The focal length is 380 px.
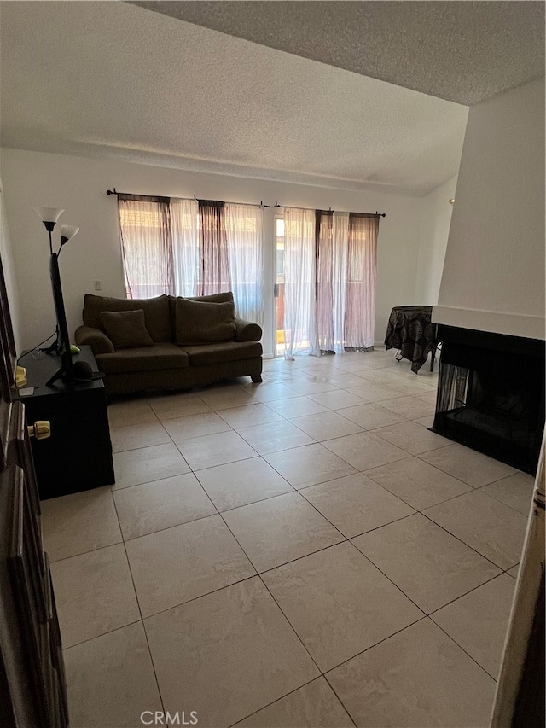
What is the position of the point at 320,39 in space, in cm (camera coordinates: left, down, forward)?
(-23, -157, 184)

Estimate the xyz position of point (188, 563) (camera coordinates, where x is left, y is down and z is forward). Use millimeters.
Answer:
(384, 912, 1730)

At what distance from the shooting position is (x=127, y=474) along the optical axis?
247cm

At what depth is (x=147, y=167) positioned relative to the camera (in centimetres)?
432

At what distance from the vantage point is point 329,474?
2.48 m

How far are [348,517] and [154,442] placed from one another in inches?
62.9

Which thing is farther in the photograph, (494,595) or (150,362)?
(150,362)

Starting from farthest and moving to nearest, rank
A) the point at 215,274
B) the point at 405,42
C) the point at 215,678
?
the point at 215,274 > the point at 405,42 > the point at 215,678

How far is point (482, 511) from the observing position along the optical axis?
2.12 metres

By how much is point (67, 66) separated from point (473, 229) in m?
3.06

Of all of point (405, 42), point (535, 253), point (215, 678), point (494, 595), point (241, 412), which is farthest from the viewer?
point (241, 412)

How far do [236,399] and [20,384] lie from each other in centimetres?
275

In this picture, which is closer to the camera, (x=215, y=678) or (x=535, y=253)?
(x=215, y=678)

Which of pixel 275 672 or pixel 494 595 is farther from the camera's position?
pixel 494 595

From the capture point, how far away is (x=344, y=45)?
189 centimetres

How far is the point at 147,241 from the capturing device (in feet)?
14.5

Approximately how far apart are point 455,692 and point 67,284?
180 inches

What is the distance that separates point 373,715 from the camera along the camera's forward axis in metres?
1.16

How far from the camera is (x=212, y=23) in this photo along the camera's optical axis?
1718 millimetres

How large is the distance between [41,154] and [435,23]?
3.79 m

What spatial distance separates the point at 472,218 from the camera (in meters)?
2.77

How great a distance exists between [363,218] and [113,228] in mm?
3487

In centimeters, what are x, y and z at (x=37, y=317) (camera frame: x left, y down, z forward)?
(253, -51, 408)
